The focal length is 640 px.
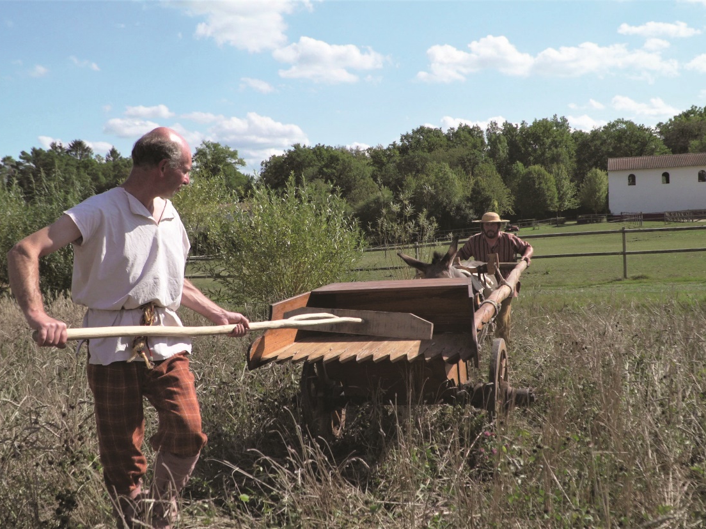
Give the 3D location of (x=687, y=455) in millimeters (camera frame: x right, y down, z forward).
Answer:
(1734, 991, 3333)

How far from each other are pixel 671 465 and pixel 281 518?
6.43 ft

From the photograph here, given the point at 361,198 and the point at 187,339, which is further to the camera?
the point at 361,198

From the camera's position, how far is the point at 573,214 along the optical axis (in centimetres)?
7447

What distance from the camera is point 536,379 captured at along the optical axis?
5361 mm

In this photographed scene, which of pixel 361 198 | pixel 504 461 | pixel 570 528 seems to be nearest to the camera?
pixel 570 528

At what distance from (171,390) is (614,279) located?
14891 mm

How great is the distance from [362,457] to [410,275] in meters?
5.52

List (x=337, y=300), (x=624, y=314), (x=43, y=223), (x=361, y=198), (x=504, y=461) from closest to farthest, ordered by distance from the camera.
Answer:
(x=504, y=461)
(x=337, y=300)
(x=624, y=314)
(x=43, y=223)
(x=361, y=198)

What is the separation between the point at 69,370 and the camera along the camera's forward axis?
18.2 ft

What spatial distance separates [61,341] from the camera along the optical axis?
92.7 inches

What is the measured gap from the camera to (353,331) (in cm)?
386

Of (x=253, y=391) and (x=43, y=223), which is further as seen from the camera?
(x=43, y=223)

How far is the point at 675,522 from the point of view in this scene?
2.69 m

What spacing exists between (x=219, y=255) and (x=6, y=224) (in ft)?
18.5

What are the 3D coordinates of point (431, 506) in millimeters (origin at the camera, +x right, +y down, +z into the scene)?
(403, 1235, 3268)

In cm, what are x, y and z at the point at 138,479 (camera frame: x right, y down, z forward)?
(-100, 100, 298)

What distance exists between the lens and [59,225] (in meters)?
2.66

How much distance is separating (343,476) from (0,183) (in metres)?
13.7

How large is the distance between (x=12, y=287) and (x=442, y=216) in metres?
49.6

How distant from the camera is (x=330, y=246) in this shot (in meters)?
9.44

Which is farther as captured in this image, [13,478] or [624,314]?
[624,314]

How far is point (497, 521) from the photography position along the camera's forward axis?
2846 millimetres
